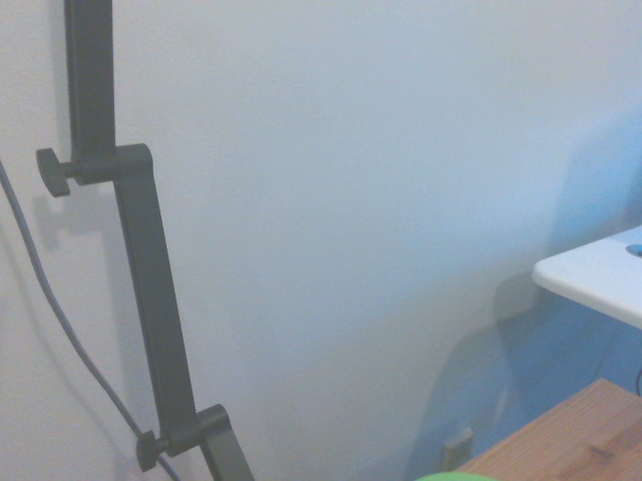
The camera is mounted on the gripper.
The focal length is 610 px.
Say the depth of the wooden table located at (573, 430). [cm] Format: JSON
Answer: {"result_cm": 58}
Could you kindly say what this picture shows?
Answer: The picture shows a dark jointed arm and a cable against a plain wall, with a white tabletop corner and a wooden surface to the right.
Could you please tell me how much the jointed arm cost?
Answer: Sorry, the photo can't show its price.
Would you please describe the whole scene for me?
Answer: A dark jointed arm with adjustment knobs stands on the left in front of a pale wall, with a thin cable hanging beside it. On the right are the rounded corner of a white tabletop and, lower down, a wooden surface, with bluish shadows on the wall behind them. Part of a green object peeks in at the bottom edge.
